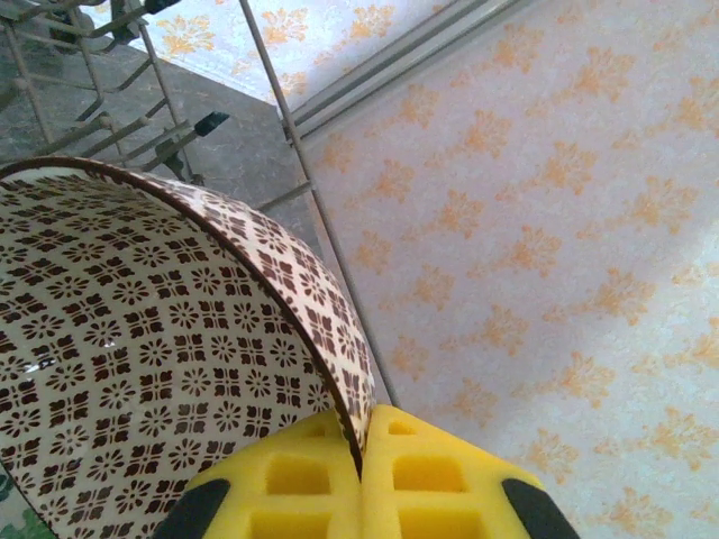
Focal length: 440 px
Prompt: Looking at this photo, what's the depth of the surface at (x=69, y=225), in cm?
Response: 10.7

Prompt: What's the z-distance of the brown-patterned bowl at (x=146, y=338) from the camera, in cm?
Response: 13.8

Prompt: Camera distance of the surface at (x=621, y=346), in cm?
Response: 43.7

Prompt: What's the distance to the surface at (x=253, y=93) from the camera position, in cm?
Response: 52.2

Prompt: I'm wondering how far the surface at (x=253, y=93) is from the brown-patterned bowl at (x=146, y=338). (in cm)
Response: 45.1

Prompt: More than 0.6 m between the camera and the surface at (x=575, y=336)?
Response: no

